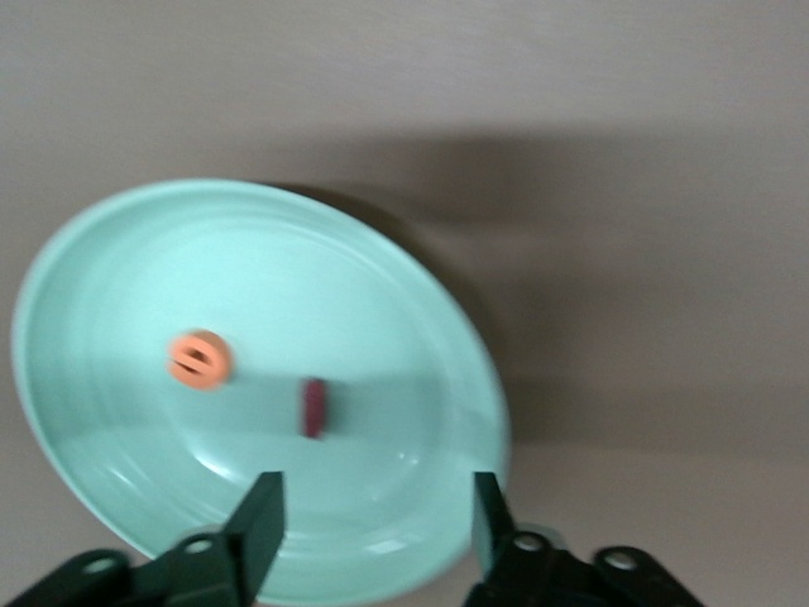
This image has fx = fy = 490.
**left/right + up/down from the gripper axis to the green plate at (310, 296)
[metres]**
0.028 m to the left, then 0.065 m up.

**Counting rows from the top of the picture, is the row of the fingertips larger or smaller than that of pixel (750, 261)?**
Larger.

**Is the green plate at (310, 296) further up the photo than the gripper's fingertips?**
Yes.

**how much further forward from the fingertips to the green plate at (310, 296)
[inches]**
1.2 in.

